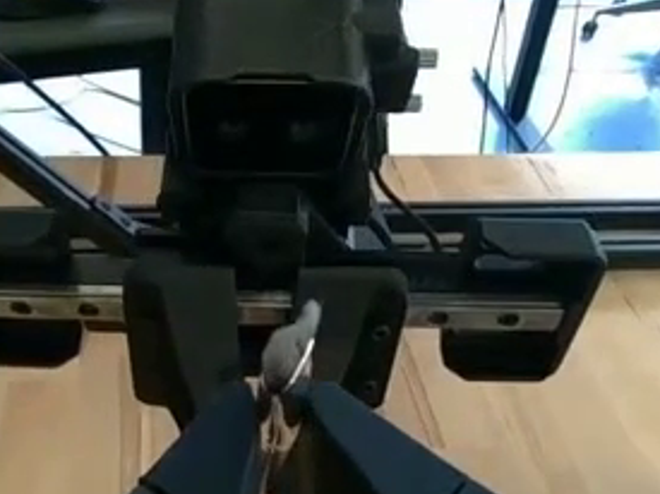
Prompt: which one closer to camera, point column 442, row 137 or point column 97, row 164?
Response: Point column 97, row 164.

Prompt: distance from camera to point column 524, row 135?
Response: 2.687 m.

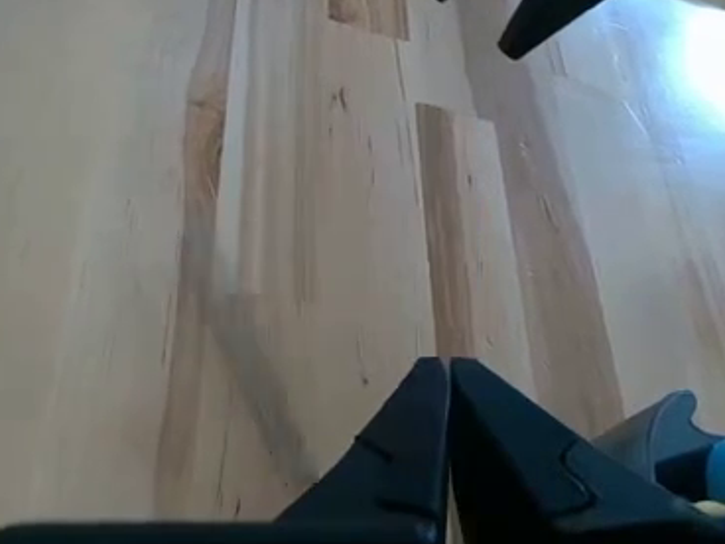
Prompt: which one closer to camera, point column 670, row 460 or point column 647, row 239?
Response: Point column 670, row 460.

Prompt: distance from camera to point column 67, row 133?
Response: 0.235 m.

